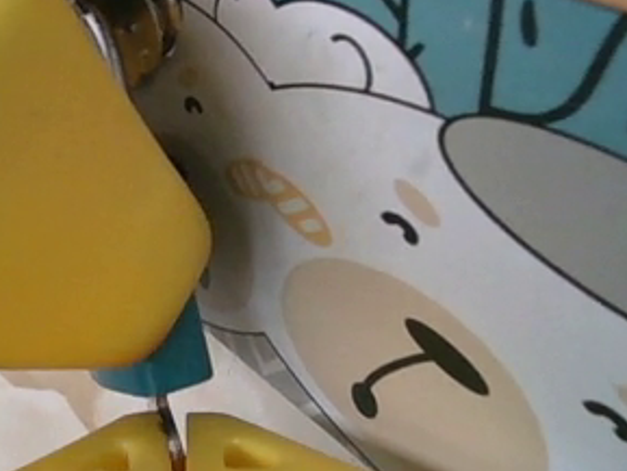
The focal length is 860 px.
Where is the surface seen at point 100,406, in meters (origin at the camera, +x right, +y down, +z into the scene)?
(-0.041, 0.033, 0.163)

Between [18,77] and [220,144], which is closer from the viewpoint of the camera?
[18,77]

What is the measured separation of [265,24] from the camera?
7.5 centimetres

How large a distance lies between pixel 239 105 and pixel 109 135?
0.86 inches

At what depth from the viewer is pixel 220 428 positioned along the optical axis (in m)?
0.09

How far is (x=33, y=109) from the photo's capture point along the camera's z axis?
0.06m

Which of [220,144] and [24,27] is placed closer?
[24,27]

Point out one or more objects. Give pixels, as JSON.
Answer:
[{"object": "tin", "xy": [517, 150]}]

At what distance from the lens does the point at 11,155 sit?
0.191 ft

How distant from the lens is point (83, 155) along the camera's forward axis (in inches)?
2.53

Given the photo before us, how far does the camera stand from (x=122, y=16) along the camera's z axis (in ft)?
0.27

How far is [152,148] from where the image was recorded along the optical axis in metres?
0.07

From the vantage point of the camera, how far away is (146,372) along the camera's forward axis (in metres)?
0.08

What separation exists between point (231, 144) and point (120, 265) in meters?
0.02

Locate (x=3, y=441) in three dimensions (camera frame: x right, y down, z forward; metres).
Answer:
(-0.060, 0.040, 0.164)
